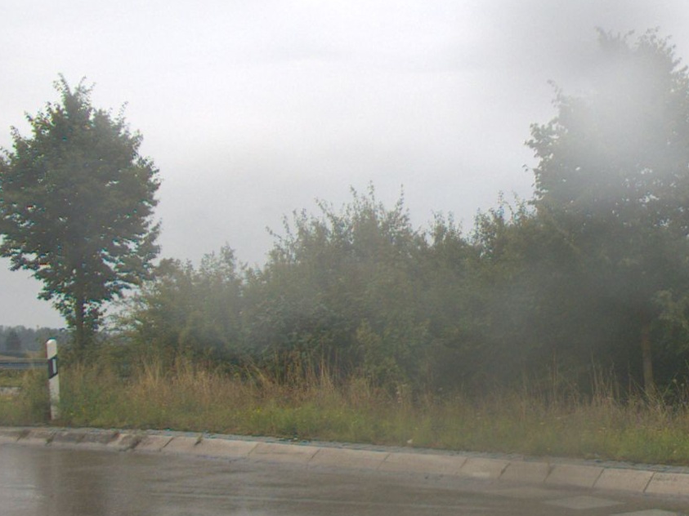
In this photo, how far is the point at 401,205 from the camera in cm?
2602

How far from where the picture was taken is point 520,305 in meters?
20.0

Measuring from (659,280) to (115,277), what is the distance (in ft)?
43.7

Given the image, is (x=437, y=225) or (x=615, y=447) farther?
(x=437, y=225)

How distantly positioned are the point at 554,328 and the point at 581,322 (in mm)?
646

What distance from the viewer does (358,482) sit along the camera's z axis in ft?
47.5

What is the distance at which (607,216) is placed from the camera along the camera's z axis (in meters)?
17.9

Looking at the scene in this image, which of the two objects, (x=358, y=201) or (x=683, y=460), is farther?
(x=358, y=201)

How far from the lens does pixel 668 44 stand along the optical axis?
19.4 m

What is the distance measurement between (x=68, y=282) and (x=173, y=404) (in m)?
10.2

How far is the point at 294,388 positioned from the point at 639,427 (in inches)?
327

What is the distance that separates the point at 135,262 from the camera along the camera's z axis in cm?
2716

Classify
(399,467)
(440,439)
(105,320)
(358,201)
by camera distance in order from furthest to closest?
(105,320), (358,201), (440,439), (399,467)

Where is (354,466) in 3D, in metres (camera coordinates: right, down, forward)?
(0.09, 1.99, 13.23)

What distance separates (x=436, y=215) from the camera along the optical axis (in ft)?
83.5

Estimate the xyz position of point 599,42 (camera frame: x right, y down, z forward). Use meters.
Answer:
(3.73, -3.03, 19.20)

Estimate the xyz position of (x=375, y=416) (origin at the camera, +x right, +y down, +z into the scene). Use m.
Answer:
(0.37, 1.82, 15.91)

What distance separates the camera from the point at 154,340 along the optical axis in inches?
943

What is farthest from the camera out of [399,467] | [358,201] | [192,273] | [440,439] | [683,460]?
[358,201]

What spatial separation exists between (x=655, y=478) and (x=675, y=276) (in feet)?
24.4

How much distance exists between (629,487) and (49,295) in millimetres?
19390

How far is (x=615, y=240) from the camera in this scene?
19.3 meters

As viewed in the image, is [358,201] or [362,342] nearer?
[362,342]
